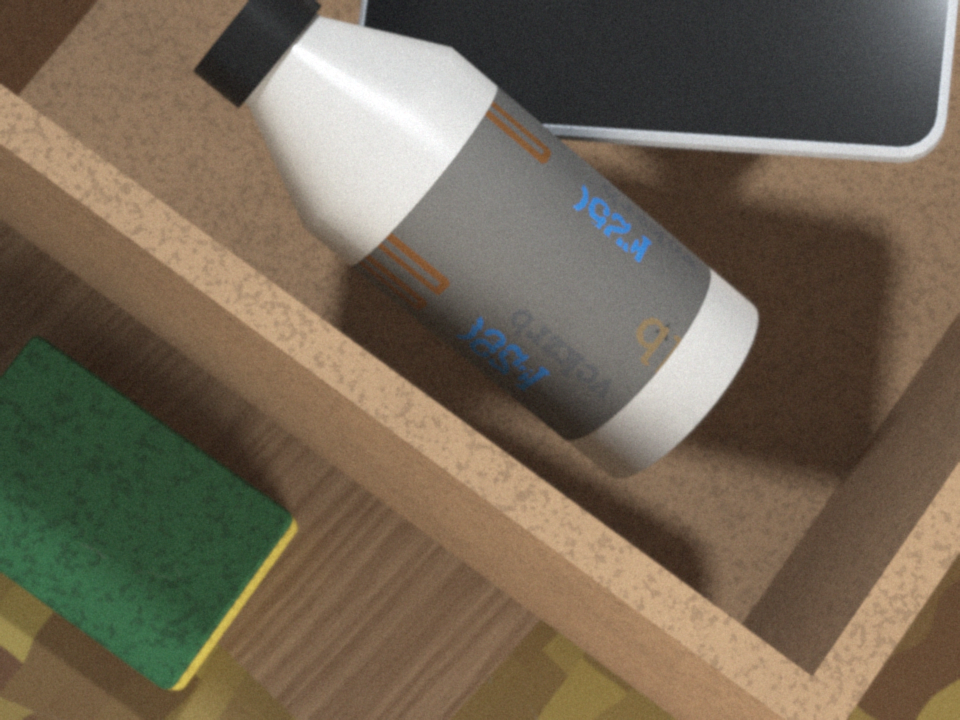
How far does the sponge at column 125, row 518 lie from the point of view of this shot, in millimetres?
511 mm
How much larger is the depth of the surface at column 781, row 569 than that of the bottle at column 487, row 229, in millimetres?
147 mm
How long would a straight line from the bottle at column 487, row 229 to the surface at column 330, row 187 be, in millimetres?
35 mm
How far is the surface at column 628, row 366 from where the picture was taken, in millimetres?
394 mm
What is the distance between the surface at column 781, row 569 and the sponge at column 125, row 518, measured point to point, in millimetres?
195 mm
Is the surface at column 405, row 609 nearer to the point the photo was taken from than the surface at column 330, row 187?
No
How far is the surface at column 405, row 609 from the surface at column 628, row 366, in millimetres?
167 mm
